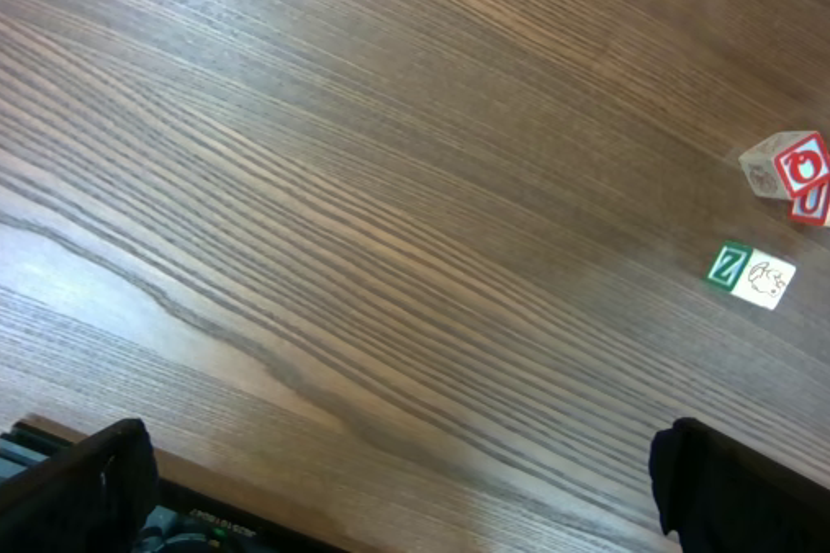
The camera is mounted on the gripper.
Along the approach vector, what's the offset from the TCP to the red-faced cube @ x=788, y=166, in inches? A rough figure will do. 9 inches
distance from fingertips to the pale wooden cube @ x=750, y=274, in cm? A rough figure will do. 30 centimetres
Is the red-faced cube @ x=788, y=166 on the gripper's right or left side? right
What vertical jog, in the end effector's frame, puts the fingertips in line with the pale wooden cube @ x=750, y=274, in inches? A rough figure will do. 3 inches down
